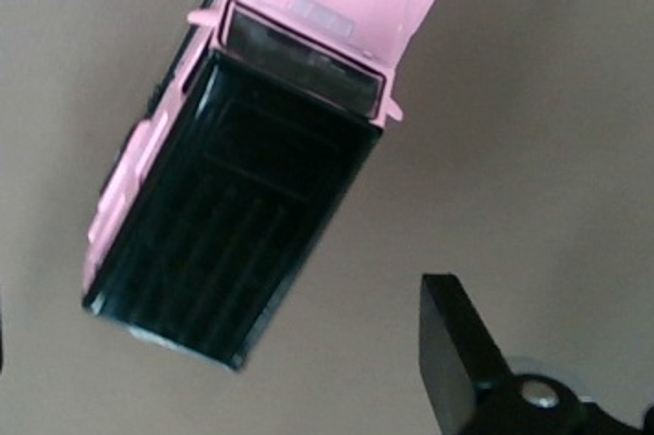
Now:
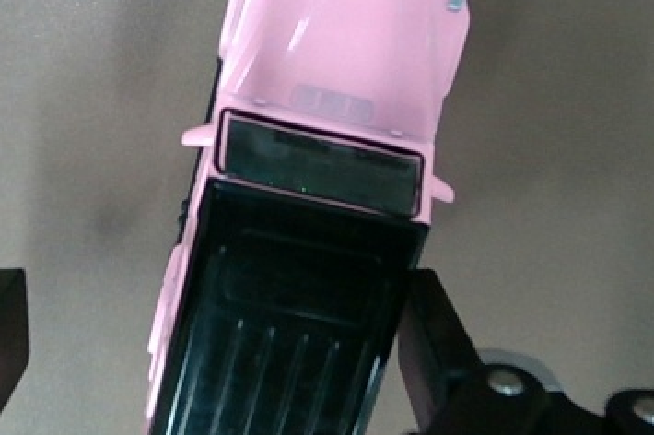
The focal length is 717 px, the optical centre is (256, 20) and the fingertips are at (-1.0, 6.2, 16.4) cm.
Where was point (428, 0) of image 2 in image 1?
out of view
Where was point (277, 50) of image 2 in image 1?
out of view
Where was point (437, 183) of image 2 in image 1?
[392, 103]
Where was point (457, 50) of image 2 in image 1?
out of view
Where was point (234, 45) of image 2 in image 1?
out of view
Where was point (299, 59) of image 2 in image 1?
out of view
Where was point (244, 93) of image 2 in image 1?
out of view
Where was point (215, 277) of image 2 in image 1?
[197, 134]
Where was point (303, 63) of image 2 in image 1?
out of view
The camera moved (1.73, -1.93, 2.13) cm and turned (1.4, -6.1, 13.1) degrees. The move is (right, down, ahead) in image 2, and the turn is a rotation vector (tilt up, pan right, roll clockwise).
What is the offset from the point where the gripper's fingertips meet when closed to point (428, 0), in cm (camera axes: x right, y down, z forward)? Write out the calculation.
In image 1: out of view, so can't triangulate
Estimated depth ≈ 14.4 cm
Right of the camera = (x − centre x) × depth / focal length = (428 − 256) × 14.4 / 717 = 3.5 cm
Down from the camera = (y − centre y) × depth / focal length = (0 − 20) × 14.4 / 717 = -0.4 cm
From the fingertips = (right, down, depth) − fingertips = (3.5, -0.4, 14.4) − (-1.0, 6.2, 16.4) = (4.5, -6.6, -2.0) cm
Between the fingers? no
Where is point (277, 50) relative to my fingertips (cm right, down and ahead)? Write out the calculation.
In image 1: out of view, so can't triangulate
Estimated depth ≈ 14.5 cm
Right of the camera = (x − centre x) × depth / focal length = (277 − 256) × 14.5 / 717 = 0.4 cm
Down from the camera = (y − centre y) × depth / focal length = (50 − 20) × 14.5 / 717 = 0.6 cm
From the fingertips = (right, down, depth) − fingertips = (0.4, 0.6, 14.5) − (-1.0, 6.2, 16.4) = (1.4, -5.6, -1.9) cm
Between the fingers? no
